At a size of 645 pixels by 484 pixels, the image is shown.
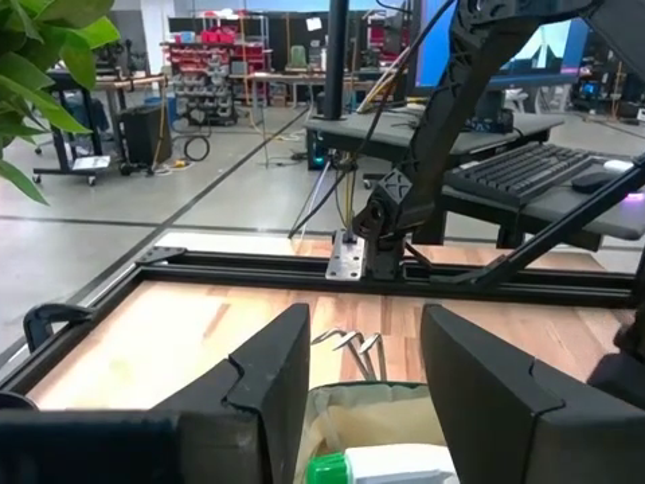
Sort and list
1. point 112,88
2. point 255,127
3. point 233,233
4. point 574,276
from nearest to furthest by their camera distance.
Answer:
1. point 574,276
2. point 233,233
3. point 112,88
4. point 255,127

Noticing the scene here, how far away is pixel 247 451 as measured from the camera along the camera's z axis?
0.052 metres

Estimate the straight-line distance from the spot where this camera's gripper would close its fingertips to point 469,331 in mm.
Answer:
29

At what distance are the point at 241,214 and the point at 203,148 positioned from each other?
215.9cm

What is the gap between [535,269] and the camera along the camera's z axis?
0.649 meters

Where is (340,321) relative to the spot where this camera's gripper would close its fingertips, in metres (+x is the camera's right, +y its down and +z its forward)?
(0.012, 0.084, 0.456)

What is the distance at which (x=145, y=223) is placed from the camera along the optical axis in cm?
318.7

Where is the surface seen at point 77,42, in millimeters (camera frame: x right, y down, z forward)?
(-116, -94, 205)

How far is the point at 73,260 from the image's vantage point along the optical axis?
8.724 ft

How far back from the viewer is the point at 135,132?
441.0 cm

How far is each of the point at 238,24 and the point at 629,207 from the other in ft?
17.787

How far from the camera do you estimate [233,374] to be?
2.69 inches

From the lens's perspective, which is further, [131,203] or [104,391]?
[131,203]

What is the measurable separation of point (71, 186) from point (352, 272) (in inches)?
163.20

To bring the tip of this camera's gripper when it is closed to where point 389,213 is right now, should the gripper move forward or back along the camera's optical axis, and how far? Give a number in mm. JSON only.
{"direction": "forward", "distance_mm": 450}

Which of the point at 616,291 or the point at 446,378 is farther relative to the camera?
the point at 616,291

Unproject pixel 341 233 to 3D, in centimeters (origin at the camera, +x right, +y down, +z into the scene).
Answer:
(3.3, -1.5, 74.7)

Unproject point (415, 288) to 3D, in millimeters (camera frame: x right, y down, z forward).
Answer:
(132, 66, 613)

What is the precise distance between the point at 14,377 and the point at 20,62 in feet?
1.276

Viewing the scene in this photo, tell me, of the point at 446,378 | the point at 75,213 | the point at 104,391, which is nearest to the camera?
the point at 446,378

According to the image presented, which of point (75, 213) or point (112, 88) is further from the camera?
point (112, 88)

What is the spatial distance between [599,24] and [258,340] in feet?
1.255

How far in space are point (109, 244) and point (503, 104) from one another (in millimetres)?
2637

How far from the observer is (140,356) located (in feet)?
1.638

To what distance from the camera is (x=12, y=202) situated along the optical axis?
360.6 centimetres

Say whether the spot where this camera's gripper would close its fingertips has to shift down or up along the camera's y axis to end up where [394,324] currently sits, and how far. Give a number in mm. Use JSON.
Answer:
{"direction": "down", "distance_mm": 86}

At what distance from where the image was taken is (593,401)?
6.0cm
